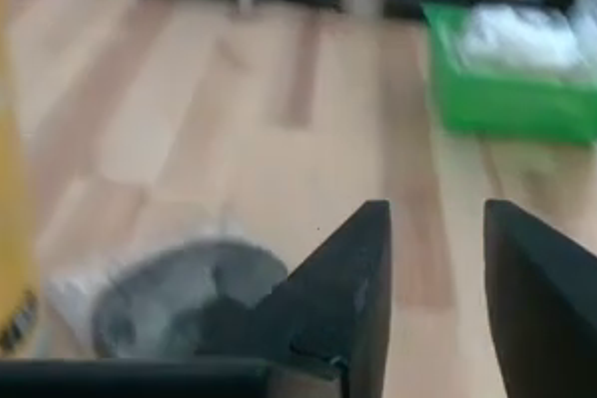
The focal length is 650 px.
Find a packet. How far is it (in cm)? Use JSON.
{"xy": [174, 295], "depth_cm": 29.9}
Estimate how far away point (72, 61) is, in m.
0.48
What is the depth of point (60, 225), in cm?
34.2
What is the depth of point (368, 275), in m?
0.08
